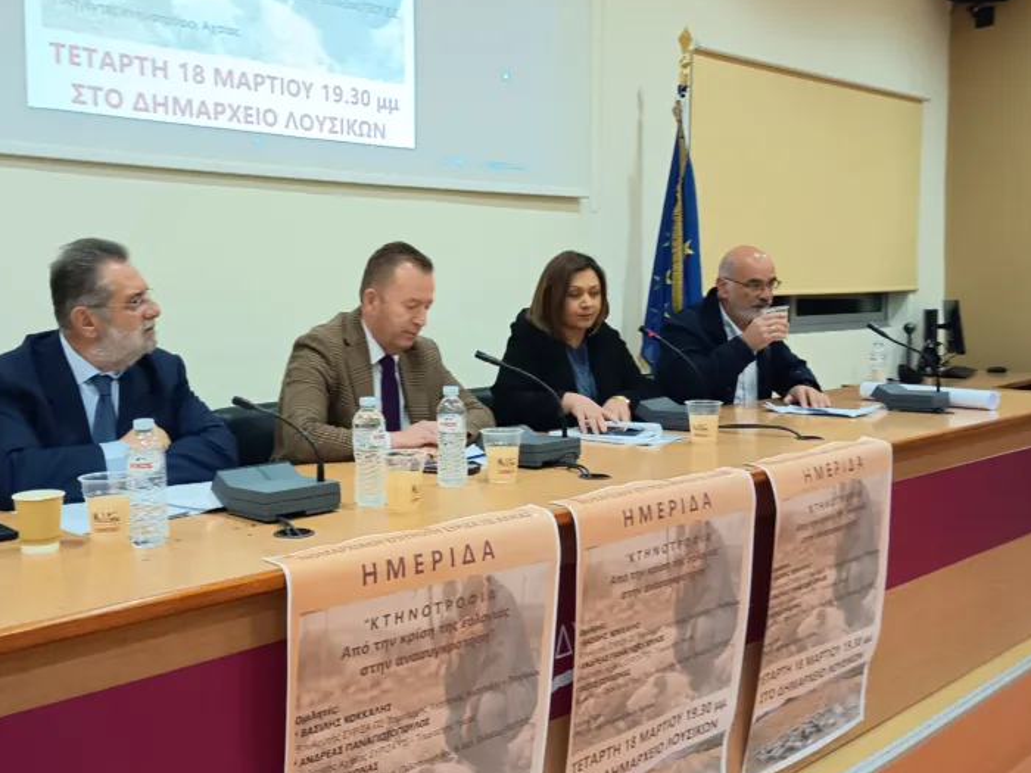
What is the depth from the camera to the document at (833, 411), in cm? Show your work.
Opposite edges: (767, 409), (886, 411)
Actual span across the line of sight ~ 38.5 cm
Apparent span = sqrt((886 - 767)**2 + (411 - 409)**2) = 119 px
Focal length ~ 1040 px
Distance = focal length * actual span / apparent span = 1040 * 38.5 / 119 = 336.5 cm
